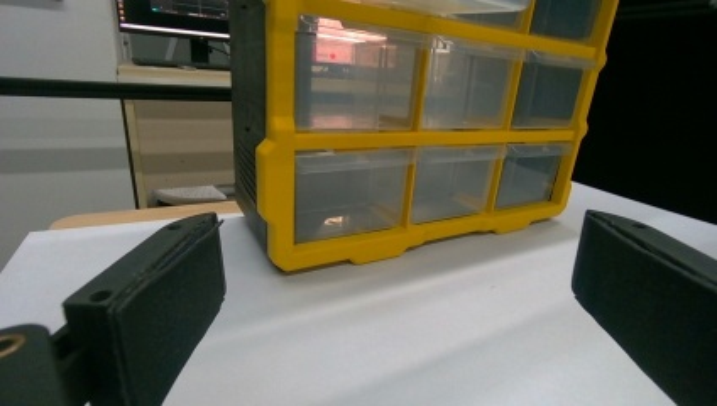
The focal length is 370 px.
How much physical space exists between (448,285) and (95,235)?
1.109ft

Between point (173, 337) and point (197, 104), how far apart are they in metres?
1.343

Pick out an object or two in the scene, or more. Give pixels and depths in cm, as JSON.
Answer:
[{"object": "cabinet", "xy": [406, 127], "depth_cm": 32.7}]

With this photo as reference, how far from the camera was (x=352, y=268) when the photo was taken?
33.1 cm

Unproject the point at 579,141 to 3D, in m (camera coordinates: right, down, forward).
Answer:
(0.269, -0.076, 0.446)

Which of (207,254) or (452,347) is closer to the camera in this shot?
(207,254)

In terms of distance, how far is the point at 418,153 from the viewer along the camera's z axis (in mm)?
334

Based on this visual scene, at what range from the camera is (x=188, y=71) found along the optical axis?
122.3 centimetres

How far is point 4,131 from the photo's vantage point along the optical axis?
1.033 meters

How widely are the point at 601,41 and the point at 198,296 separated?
0.496 m

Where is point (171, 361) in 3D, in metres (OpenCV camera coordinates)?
(-0.036, 0.031, 0.071)

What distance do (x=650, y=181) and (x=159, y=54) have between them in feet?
6.550

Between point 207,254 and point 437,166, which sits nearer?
point 207,254

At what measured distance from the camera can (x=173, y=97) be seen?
93.3 centimetres

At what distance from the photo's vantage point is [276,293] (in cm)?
28.5

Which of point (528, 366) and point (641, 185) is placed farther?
point (641, 185)

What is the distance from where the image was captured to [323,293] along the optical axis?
290 millimetres

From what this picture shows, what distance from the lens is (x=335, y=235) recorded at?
1.077 ft
